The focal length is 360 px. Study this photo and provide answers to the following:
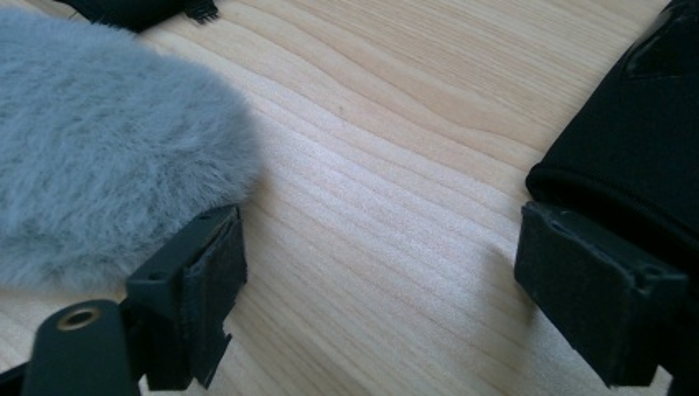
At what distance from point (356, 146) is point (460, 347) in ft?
0.23

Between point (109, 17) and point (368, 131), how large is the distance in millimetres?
116

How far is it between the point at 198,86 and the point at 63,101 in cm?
3.4

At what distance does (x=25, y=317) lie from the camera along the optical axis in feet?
0.32

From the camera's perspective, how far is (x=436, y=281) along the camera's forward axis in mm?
102

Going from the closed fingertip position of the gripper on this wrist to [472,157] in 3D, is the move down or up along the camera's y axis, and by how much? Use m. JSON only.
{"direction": "up", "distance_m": 0.020}

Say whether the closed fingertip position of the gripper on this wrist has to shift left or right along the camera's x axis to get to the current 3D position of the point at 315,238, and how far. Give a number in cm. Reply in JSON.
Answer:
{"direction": "left", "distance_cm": 1.9}

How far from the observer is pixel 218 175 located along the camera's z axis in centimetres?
9.4

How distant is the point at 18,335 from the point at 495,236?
0.14 metres

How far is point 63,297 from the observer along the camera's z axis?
9.9 cm

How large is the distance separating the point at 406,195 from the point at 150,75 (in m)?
0.09

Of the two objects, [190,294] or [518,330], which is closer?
[190,294]

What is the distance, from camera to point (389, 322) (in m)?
0.10

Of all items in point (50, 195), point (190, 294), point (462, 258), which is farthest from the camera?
point (462, 258)

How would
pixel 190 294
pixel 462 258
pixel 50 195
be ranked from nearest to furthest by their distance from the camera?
pixel 190 294 → pixel 50 195 → pixel 462 258

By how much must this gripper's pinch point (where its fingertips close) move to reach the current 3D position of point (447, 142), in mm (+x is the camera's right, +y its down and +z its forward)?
(26, -26, 14)

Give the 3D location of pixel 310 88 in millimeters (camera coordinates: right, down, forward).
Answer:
(-15, -42, 139)

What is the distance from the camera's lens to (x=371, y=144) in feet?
0.41

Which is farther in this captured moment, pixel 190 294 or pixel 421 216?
pixel 421 216

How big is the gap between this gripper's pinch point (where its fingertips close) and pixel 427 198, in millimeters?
18

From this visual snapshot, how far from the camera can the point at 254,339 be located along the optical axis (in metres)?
0.09

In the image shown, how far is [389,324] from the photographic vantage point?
0.10 m

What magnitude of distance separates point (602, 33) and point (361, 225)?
14.1 centimetres

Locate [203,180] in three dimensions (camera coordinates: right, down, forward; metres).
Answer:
(-0.037, -0.004, 0.090)

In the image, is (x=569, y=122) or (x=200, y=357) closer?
(x=200, y=357)

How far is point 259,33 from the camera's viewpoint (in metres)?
0.15

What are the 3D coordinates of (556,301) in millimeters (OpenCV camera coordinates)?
(43, 22, 75)
